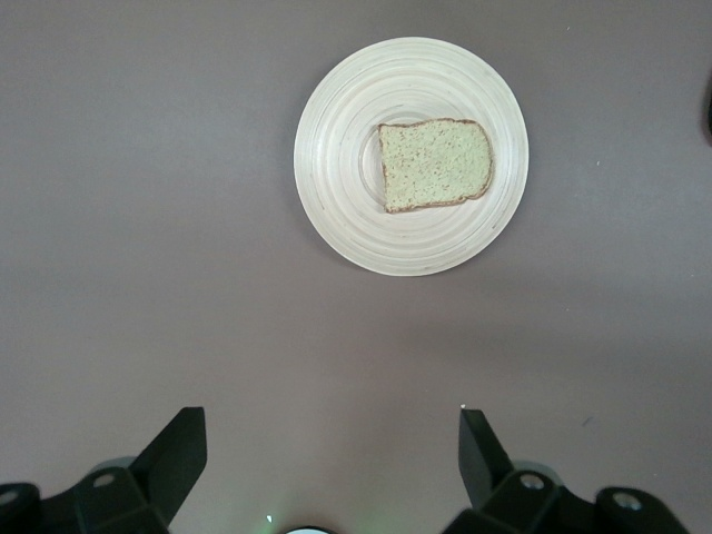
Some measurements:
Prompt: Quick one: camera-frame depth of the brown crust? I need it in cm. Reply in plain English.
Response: The brown crust sits about 56 cm away.

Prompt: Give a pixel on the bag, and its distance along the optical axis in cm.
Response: I don't see the bag anywhere in the frame.

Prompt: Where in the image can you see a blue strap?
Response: This photo doesn't show any blue strap.

